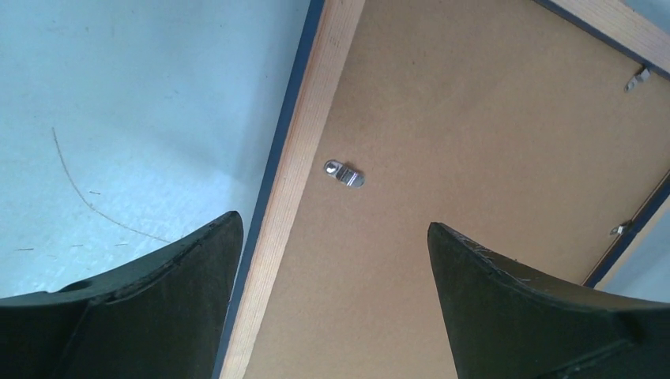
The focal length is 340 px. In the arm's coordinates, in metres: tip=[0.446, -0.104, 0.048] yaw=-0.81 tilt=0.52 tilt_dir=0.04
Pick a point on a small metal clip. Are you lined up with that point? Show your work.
Small metal clip: at (338, 171)
Going straight down, the gripper lands at: (311, 197)
Gap right in the image ~ 0.015 m
Gap up in the image ~ 0.012 m
Image right, in the arm's axes = (cos(yaw), sin(yaw)) = (cos(-0.81), sin(-0.81)) = (0.689, -0.724)
Image up, in the arm's axes = (-sin(yaw), cos(yaw)) = (0.724, 0.689)
Move = gap right * image right + gap up * image up = 0.015 * (0.689, -0.724) + 0.012 * (0.724, 0.689) = (0.019, -0.003) m
New position = tip + move = (0.446, -0.104) + (0.019, -0.003) = (0.465, -0.107) m
Length of the move = sqrt(0.019**2 + (-0.003)**2) = 0.019 m
Lined up (within 0.02 m)? 0.019 < 0.02, so yes
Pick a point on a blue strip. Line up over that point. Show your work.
Blue strip: at (291, 94)
Going straight down, the gripper lands at: (311, 197)
Gap right in the image ~ -0.008 m
Gap up in the image ~ 0.054 m
Image right, in the arm's axes = (cos(yaw), sin(yaw)) = (cos(-0.81), sin(-0.81)) = (0.689, -0.724)
Image up, in the arm's axes = (-sin(yaw), cos(yaw)) = (0.724, 0.689)
Move = gap right * image right + gap up * image up = -0.008 * (0.689, -0.724) + 0.054 * (0.724, 0.689) = (0.034, 0.043) m
New position = tip + move = (0.446, -0.104) + (0.034, 0.043) = (0.480, -0.061) m
Length of the move = sqrt(0.034**2 + 0.043**2) = 0.055 m
Lined up before moving (within 0.02 m)? 0.055 >= 0.02, so no
